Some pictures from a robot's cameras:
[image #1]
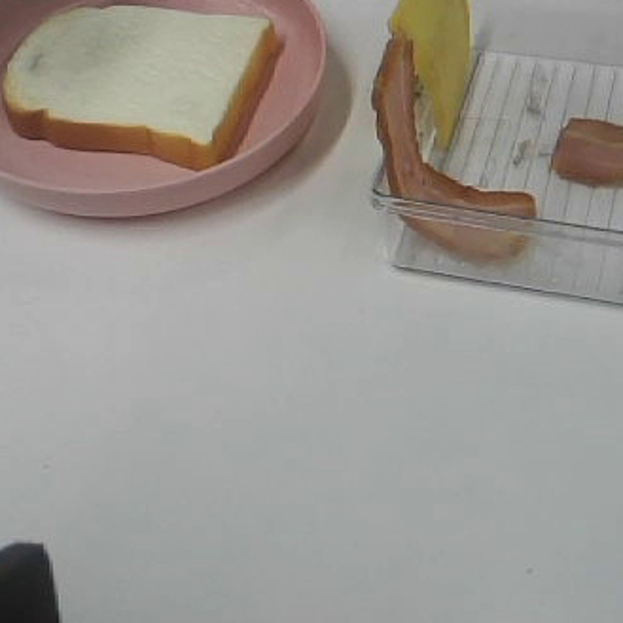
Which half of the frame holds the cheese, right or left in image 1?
right
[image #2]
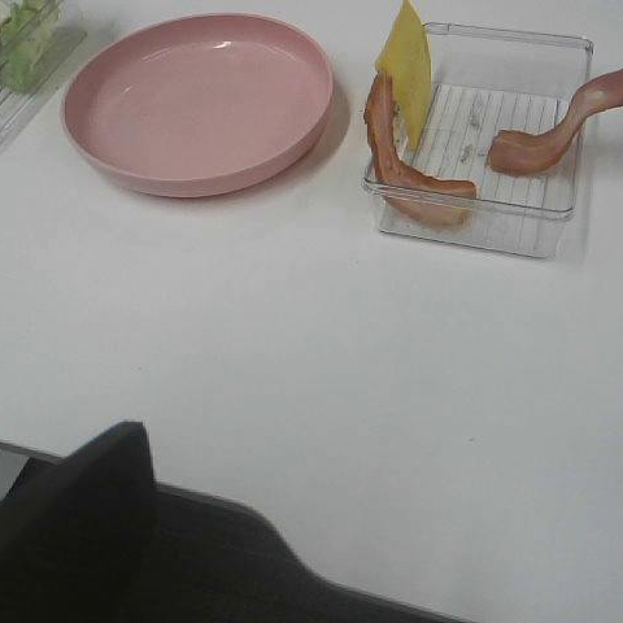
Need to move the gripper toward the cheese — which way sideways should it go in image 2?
right
